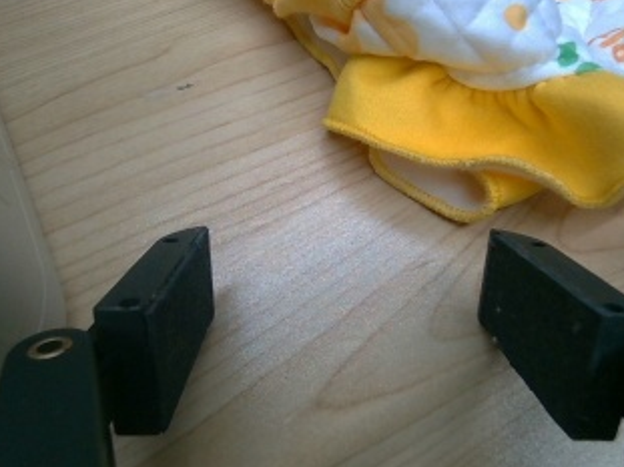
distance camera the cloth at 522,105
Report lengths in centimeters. Around 11.5 centimeters.
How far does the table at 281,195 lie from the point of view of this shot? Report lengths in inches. Somewhere near 4.8 inches.
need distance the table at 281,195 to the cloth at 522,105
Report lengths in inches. Somewhere around 2.7 inches.
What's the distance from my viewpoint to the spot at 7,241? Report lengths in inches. Its depth is about 3.2 inches.
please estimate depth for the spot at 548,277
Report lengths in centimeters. Looks like 7.2 centimeters.
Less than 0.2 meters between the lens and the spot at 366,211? yep
